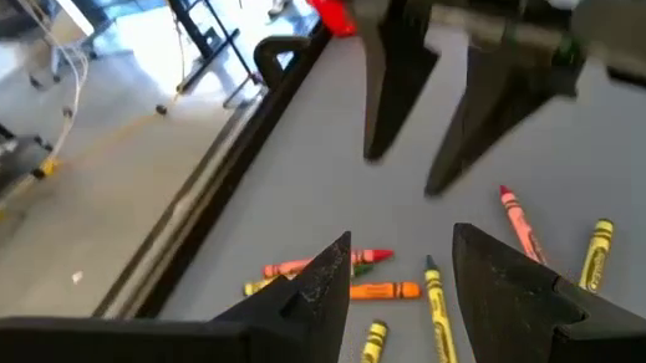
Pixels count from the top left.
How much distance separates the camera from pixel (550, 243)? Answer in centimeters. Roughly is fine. approximately 22 centimeters
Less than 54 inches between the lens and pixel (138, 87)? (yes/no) no
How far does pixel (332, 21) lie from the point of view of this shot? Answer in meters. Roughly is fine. approximately 0.48 meters
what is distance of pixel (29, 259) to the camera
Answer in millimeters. approximately 2008 millimeters
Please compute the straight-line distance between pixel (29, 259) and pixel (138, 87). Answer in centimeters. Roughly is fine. approximately 145 centimeters
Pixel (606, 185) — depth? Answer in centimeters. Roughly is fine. approximately 23 centimeters
